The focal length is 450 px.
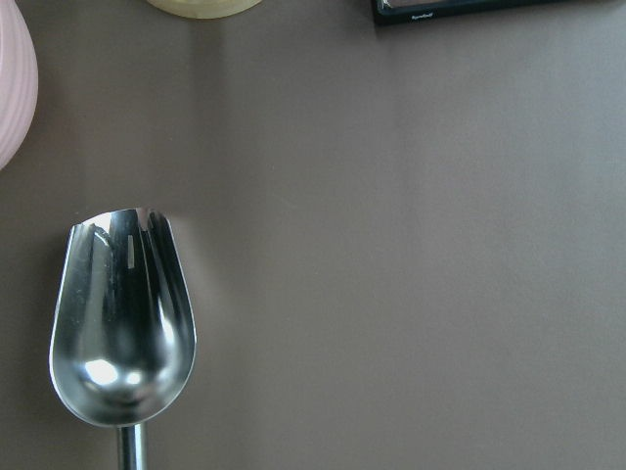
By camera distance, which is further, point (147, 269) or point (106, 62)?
point (106, 62)

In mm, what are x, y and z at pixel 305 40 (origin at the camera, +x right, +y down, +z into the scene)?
(-6, -146, 342)

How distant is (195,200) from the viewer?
0.34 metres

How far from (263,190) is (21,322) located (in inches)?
8.13

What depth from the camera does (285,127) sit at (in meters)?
0.34

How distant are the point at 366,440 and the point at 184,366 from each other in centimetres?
14.6

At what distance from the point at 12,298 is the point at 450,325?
1.079ft

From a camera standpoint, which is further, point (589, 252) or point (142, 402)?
point (589, 252)

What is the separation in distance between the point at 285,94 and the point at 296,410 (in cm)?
23.7

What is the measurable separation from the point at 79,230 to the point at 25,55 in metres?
0.12

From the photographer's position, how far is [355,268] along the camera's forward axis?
0.34 metres

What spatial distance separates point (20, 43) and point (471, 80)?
302 millimetres

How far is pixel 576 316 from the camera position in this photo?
0.34 meters

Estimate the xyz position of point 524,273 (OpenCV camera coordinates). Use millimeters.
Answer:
(158, 30, 340)

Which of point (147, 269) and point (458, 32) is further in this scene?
point (458, 32)

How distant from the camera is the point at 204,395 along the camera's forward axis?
338 millimetres

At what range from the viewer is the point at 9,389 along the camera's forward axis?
337 millimetres

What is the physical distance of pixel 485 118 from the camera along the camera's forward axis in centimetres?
34.2

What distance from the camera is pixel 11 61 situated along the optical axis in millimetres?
256

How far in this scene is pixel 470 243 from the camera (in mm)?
340

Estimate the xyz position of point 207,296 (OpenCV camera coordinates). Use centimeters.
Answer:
(-8.0, 4.7, 33.9)
